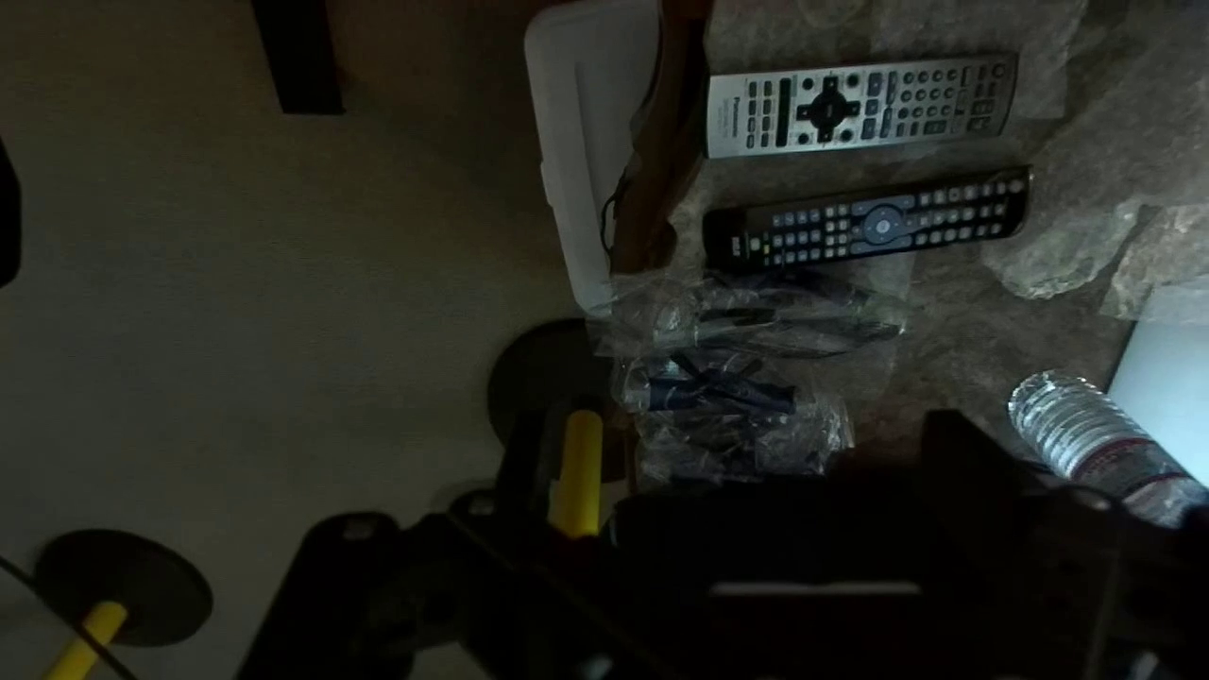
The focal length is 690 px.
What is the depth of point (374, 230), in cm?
108.1
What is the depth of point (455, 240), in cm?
109.6
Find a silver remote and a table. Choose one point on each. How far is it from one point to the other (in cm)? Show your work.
Silver remote: pixel (860, 107), depth ~ 42.2 cm
Table: pixel (954, 365), depth ~ 54.1 cm
Gap in the image plane ~ 19.8 cm
Depth gap = 54.1 - 42.2 = 11.9 cm
Total distance = sqrt(gap in the image plane**2 + depth gap**2) = sqrt(19.8**2 + 11.9**2) = 23.1 cm
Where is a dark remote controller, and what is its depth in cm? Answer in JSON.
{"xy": [868, 221], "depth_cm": 45.8}
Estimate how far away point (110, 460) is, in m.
1.31
